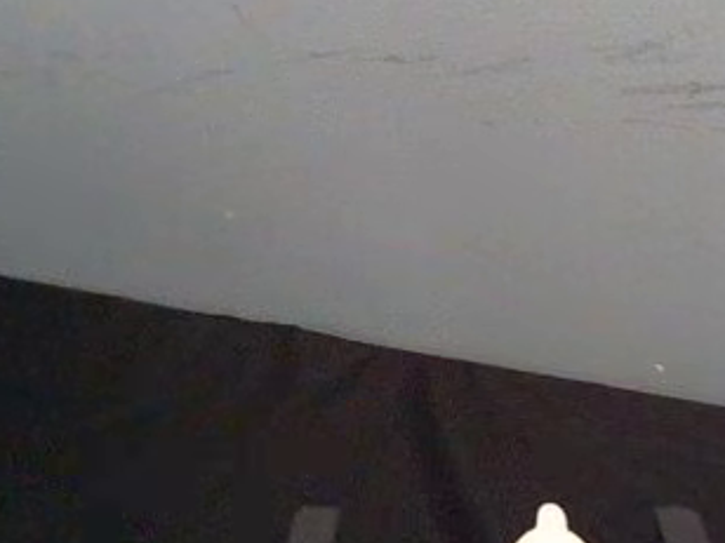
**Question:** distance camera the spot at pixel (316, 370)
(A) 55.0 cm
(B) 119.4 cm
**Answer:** A

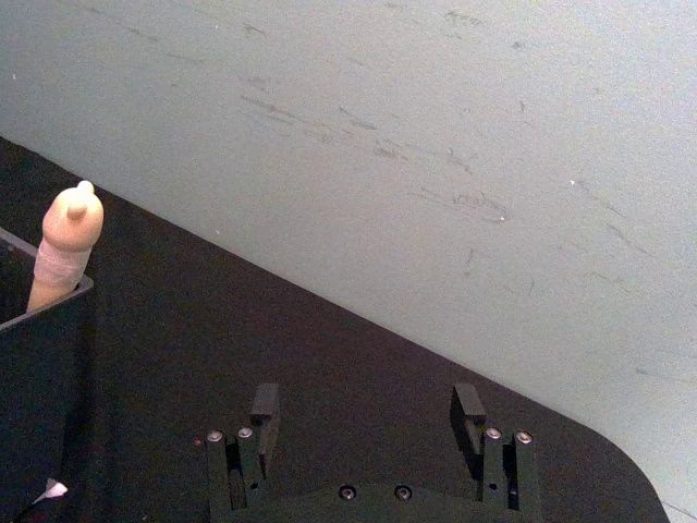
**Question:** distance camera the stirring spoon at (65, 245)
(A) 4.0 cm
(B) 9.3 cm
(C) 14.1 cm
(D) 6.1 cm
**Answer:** C

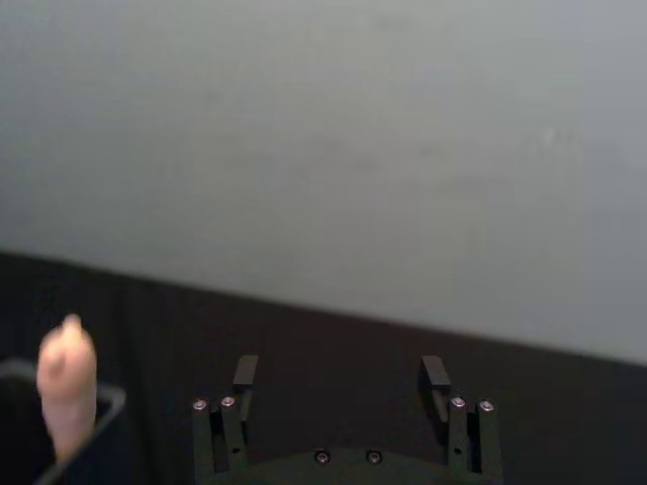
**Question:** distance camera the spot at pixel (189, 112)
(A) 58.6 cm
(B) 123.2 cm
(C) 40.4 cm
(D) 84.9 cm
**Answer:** C

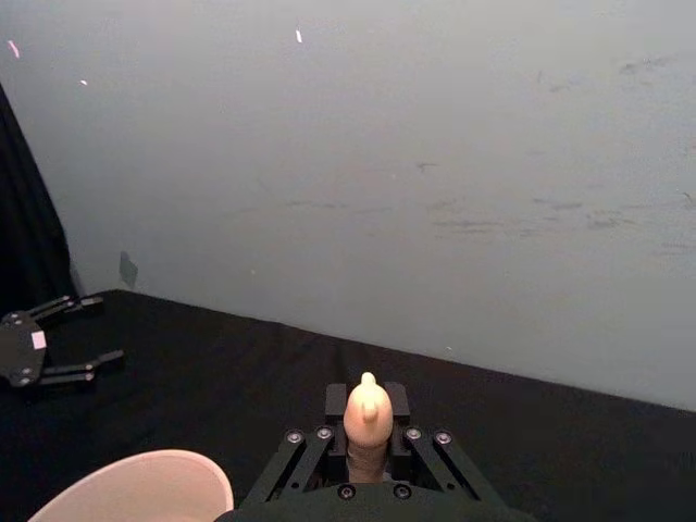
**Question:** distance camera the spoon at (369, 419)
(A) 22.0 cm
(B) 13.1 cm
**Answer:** B

